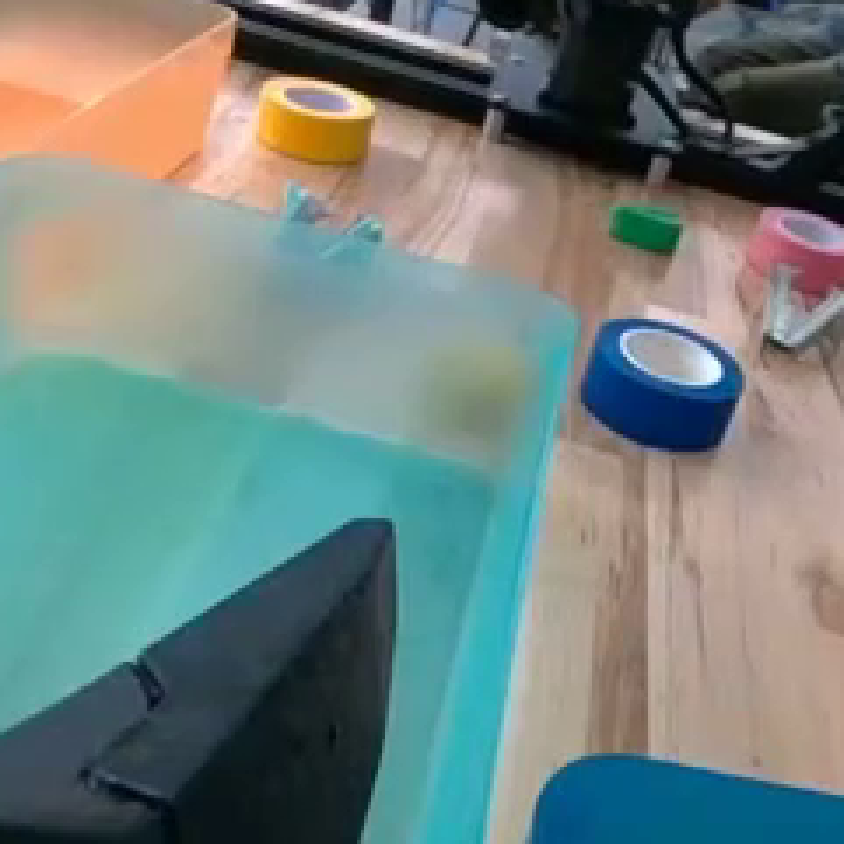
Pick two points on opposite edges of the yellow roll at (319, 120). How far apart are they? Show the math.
True span: about 5.5 cm
Edge pixels: (260, 109), (370, 131)
Span in the image = sqrt((370 - 260)^2 + (131 - 109)^2) = 112 px
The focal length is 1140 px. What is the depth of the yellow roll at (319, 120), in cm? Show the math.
Depth = focal length * true span / span in the image = 1140 * 5.5 / 112 = 56.0 cm
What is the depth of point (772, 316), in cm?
53.4
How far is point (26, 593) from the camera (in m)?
0.279
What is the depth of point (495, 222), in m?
0.560
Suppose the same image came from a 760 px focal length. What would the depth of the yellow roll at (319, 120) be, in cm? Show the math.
Depth = focal length * true span / span in the image = 760 * 5.5 / 112 = 37.3 cm
